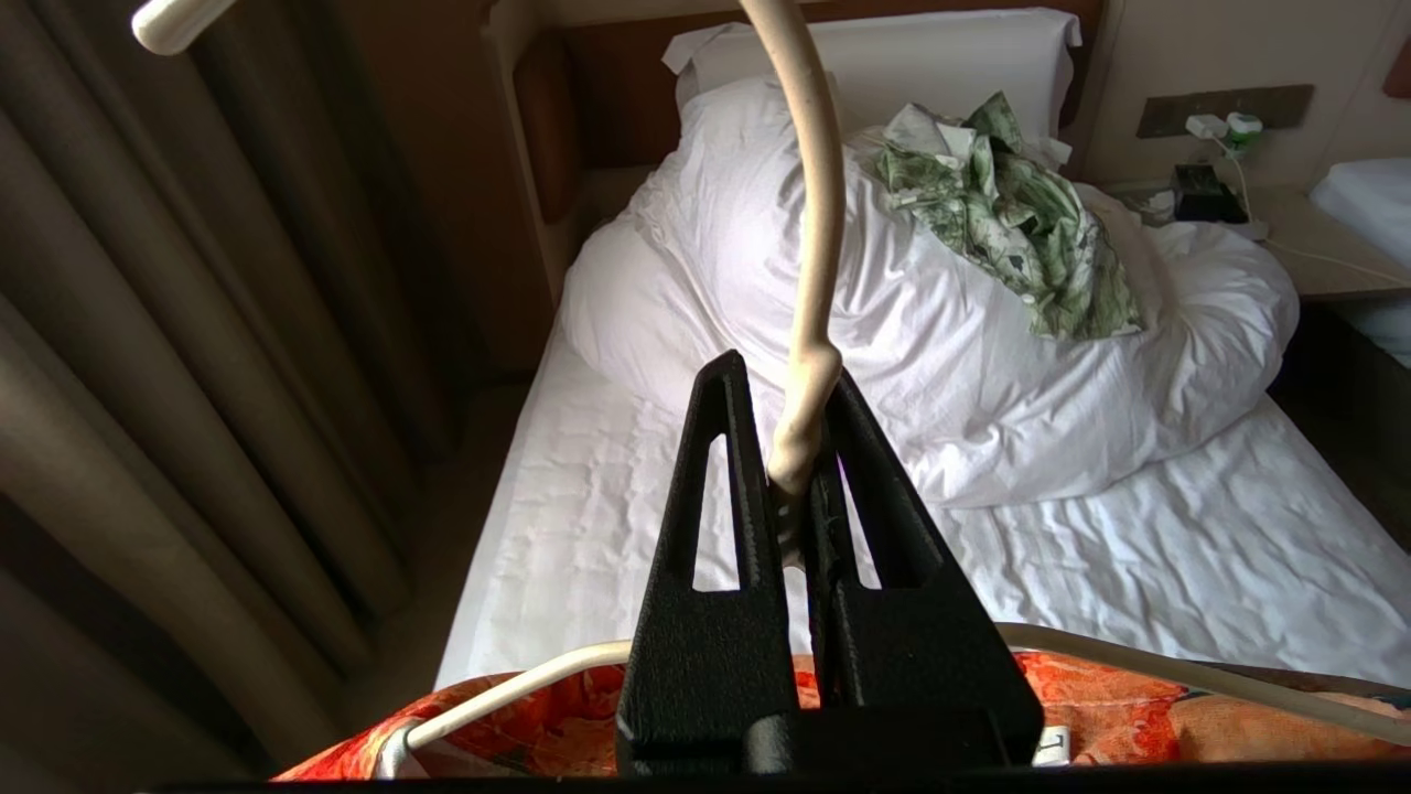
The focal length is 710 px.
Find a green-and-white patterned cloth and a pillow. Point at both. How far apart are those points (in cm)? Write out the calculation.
Green-and-white patterned cloth: pixel (997, 205), depth ≈ 90.2 cm
Pillow: pixel (1026, 417), depth ≈ 92.0 cm
Gap in the image plane ≈ 27.4 cm
Depth gap = 92.0 − 90.2 = 1.8 cm
Total distance = √(gap in the image plane² + depth gap²) = √(27.4² + 1.8²) = 27.5 cm
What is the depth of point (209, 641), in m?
1.26
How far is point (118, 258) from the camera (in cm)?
133.8
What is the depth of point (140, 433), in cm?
130.2
